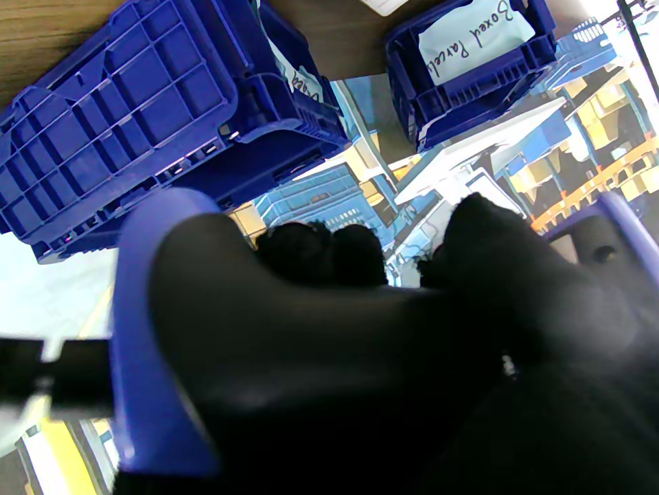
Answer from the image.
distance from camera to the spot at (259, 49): 10.9 in
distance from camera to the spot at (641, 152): 40.1 in
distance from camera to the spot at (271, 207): 22.8 in
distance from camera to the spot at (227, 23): 9.8 in
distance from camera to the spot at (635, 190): 38.6 in
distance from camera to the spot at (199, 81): 10.1 in
